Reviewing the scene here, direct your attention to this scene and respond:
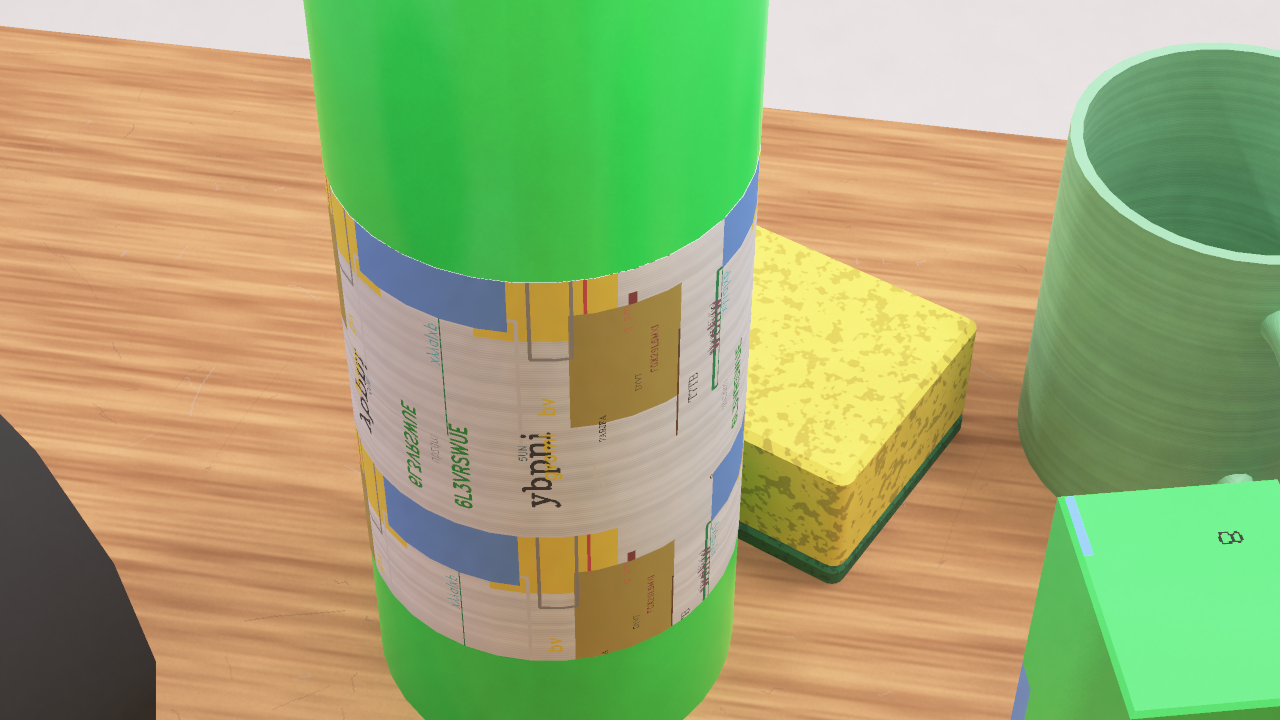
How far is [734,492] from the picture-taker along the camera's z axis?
19.53 inches

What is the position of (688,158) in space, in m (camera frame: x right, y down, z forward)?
(0.009, -0.037, 0.402)

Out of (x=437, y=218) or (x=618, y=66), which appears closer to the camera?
(x=618, y=66)

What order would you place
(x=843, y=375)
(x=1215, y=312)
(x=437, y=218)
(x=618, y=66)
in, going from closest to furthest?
1. (x=618, y=66)
2. (x=437, y=218)
3. (x=1215, y=312)
4. (x=843, y=375)

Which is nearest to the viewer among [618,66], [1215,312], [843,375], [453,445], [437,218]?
[618,66]

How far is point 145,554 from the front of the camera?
0.564m

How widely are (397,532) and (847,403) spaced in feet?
0.415

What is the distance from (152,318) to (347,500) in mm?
93

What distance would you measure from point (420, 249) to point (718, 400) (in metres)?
0.081

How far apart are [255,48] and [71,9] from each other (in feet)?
0.686

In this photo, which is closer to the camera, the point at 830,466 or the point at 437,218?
the point at 437,218

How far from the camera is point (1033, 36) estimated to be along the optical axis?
2.252 m

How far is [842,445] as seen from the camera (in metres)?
0.537

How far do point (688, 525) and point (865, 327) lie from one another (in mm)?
111

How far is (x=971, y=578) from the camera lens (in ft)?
1.837

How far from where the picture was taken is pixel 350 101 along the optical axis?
398 millimetres

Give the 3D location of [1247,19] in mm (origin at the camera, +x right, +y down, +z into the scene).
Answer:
(630, -353, 2275)

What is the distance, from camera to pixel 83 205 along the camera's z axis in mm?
660

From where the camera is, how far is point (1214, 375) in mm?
522

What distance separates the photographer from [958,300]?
24.93 inches

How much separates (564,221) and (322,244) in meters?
0.262

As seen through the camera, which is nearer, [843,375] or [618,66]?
[618,66]

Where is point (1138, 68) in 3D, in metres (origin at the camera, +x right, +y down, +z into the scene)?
(0.125, -0.073, 0.550)
